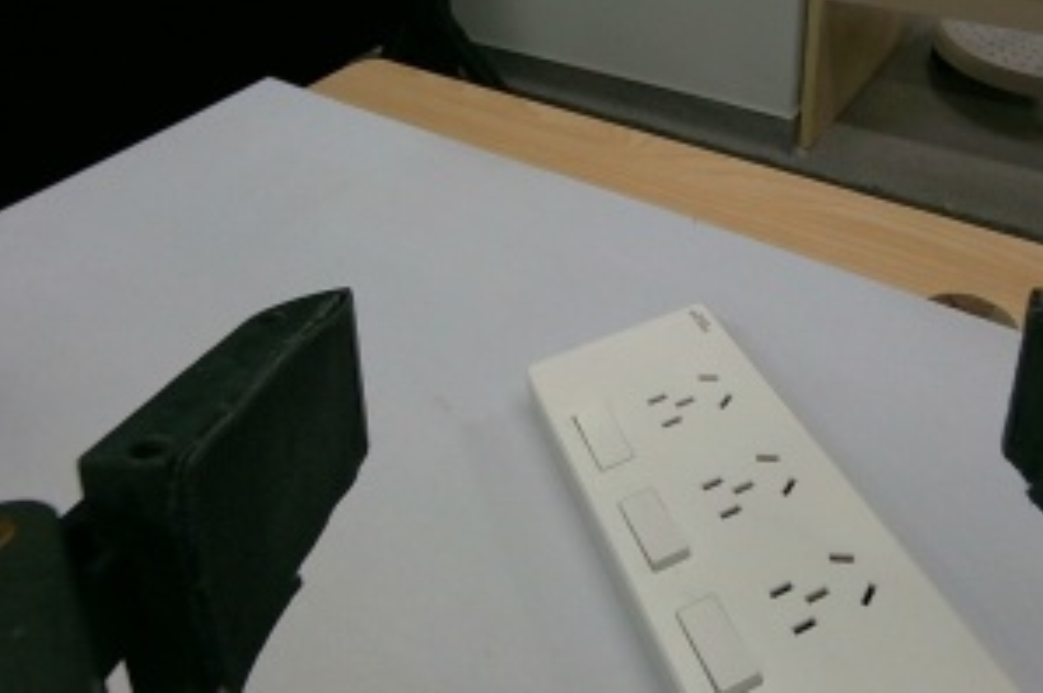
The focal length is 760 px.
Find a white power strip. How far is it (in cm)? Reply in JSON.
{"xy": [789, 600], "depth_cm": 23.6}
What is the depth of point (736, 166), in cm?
50.4
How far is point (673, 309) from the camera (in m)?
0.37
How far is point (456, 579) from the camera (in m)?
0.28
